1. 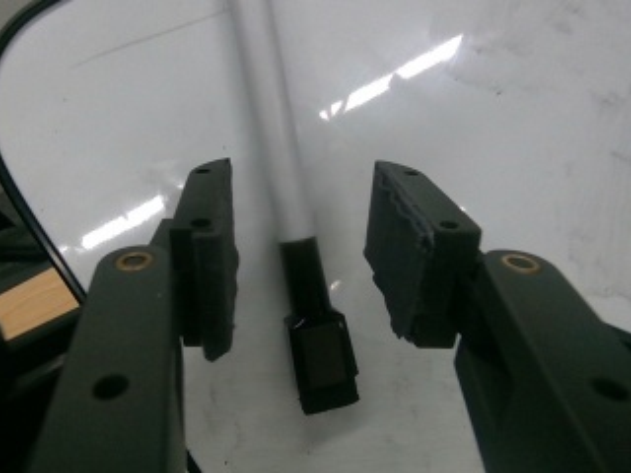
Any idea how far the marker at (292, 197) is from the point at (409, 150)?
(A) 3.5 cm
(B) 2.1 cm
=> (A) 3.5 cm
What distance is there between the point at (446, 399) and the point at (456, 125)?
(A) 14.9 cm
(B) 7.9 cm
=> (B) 7.9 cm
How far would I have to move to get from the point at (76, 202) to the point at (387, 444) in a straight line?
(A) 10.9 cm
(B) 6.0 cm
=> (A) 10.9 cm
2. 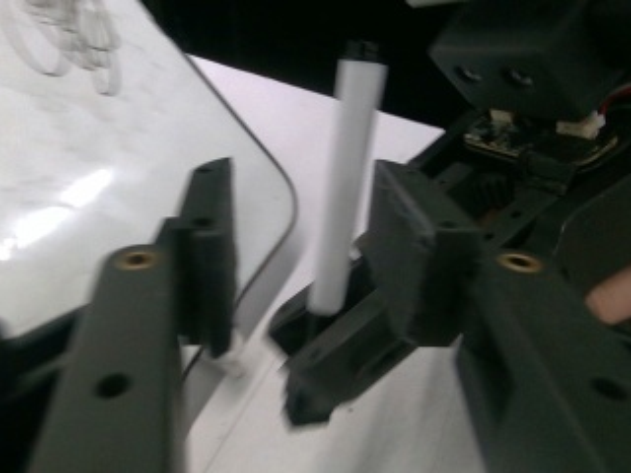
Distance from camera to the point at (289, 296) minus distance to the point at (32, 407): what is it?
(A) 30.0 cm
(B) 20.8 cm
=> (B) 20.8 cm
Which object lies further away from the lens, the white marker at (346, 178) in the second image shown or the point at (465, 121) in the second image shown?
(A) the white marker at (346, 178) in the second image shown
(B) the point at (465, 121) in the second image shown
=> (B) the point at (465, 121) in the second image shown
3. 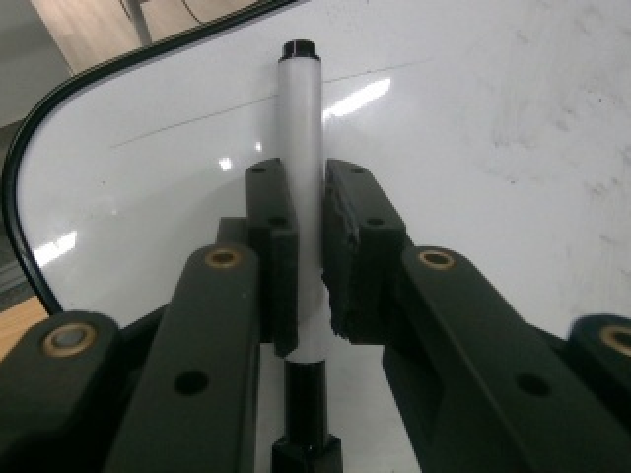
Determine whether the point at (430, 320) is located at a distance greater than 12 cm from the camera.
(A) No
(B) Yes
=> (A) No
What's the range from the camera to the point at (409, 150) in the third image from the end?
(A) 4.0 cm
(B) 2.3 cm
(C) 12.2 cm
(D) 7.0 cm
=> (C) 12.2 cm
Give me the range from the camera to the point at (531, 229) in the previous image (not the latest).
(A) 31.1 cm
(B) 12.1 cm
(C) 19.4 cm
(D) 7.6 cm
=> (B) 12.1 cm
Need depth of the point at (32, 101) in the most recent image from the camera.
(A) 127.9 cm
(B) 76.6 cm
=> (A) 127.9 cm
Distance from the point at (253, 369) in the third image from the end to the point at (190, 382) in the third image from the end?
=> 1.7 cm
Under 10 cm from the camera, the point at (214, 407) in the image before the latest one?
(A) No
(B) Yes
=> (A) No
